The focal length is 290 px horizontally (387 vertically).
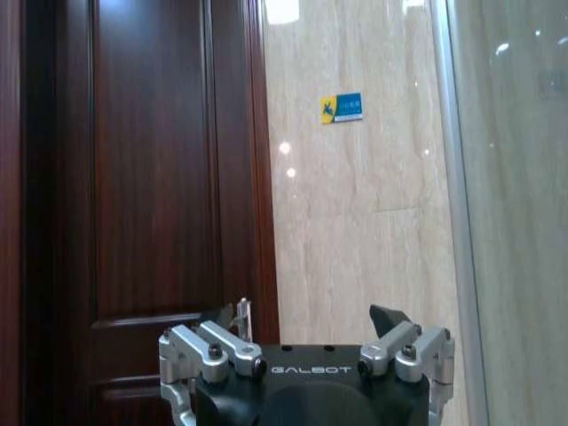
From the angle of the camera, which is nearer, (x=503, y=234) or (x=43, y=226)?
(x=503, y=234)

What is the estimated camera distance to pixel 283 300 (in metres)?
0.81

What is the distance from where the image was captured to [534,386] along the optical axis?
0.68m

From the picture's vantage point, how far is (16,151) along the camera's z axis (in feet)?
2.85

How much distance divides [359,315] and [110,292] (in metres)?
0.79

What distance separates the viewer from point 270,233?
808mm

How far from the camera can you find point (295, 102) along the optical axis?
0.86m

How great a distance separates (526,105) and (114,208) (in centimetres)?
117.1

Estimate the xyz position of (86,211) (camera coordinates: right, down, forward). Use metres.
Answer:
(-0.670, -0.016, 0.963)

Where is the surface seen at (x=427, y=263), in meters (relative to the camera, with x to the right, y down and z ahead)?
(0.388, 0.093, 0.795)

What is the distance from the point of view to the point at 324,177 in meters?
0.83

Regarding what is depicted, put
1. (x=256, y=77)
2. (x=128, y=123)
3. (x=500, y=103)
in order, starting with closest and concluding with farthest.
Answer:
1. (x=500, y=103)
2. (x=256, y=77)
3. (x=128, y=123)

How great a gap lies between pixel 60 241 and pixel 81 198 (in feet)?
0.41

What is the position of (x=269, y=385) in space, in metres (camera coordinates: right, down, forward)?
(-0.007, 0.053, 0.123)

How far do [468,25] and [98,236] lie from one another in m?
1.21

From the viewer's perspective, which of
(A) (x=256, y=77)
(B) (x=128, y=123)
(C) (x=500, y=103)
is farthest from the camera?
(B) (x=128, y=123)

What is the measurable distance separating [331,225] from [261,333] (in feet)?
0.97

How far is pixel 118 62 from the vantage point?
39.52 inches

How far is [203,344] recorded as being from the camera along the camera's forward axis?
0.14m

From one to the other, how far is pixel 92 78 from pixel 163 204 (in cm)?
43.1

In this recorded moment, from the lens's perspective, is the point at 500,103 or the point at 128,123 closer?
the point at 500,103

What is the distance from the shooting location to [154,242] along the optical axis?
0.94 meters
